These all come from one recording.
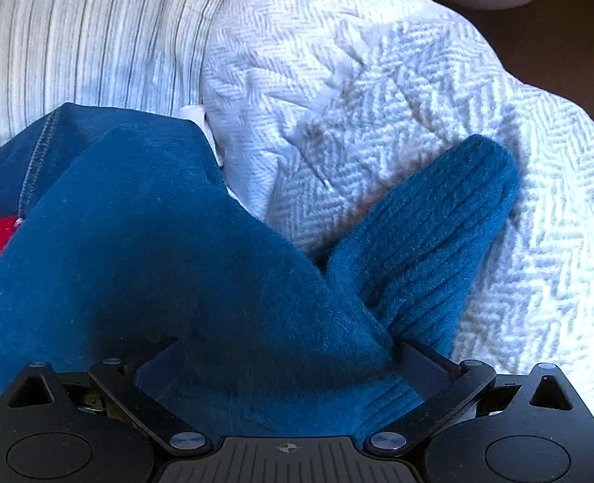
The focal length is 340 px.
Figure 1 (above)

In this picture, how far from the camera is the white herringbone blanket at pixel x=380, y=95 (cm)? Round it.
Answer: 17 cm, roughly.
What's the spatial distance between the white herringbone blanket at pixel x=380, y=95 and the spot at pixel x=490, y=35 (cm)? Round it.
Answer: Approximately 9 cm.
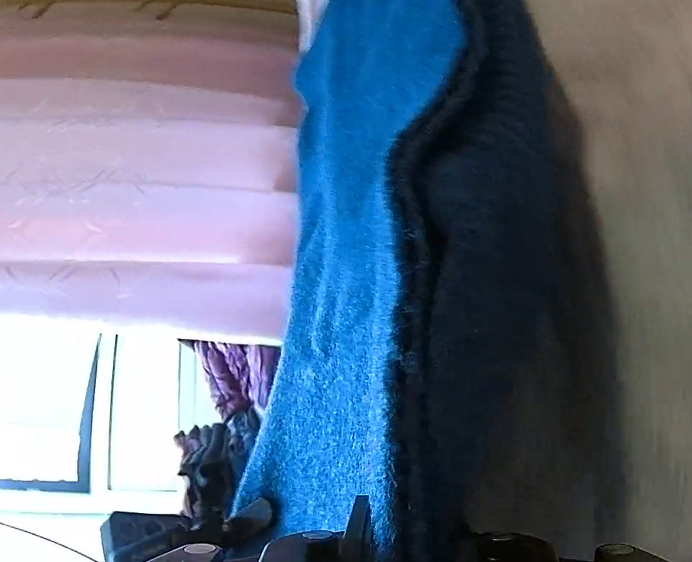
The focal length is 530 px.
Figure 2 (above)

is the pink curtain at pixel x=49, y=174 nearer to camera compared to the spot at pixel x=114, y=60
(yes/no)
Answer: Yes.
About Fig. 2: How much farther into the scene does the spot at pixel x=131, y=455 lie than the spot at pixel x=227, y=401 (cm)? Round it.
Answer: By about 35 cm.
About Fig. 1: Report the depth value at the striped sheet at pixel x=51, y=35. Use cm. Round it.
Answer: About 18 cm.
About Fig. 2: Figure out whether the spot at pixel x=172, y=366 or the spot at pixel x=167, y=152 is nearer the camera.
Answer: That's the spot at pixel x=167, y=152.
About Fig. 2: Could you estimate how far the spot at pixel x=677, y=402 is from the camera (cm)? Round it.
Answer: The depth is 14 cm.
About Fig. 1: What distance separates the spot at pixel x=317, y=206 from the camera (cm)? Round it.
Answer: Close to 21 cm.
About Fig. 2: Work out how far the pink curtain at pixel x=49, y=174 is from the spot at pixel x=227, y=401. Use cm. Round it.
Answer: 68 cm or so.
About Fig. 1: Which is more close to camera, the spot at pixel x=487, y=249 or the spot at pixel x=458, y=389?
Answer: The spot at pixel x=458, y=389, it seems.
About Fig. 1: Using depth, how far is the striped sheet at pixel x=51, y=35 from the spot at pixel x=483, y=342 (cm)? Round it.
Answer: Roughly 35 cm in a straight line.
